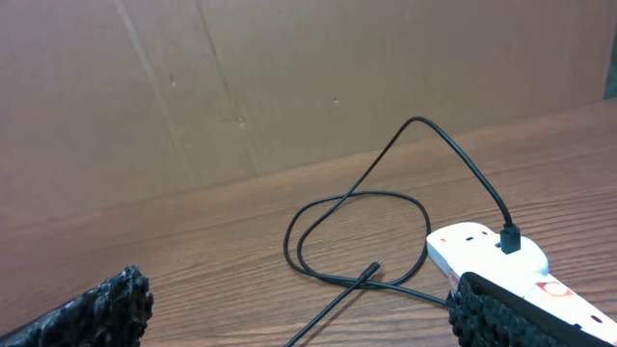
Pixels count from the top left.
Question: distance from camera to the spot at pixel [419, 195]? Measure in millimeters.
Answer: Around 445 millimeters.

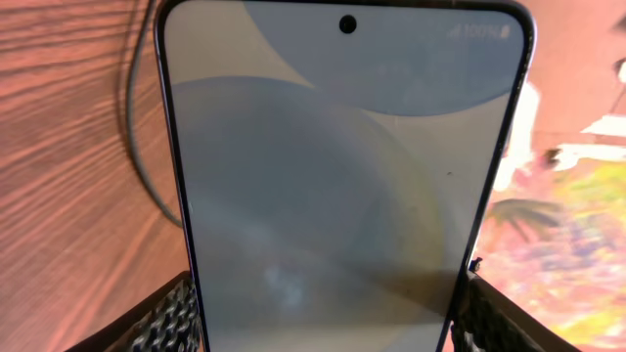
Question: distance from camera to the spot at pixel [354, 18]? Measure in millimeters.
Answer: Around 64 millimeters.

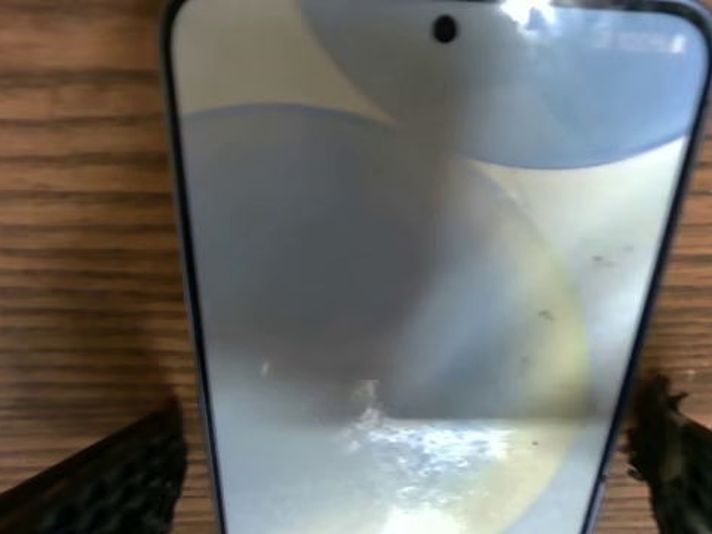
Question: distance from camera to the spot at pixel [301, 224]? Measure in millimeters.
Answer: Around 77 millimeters.

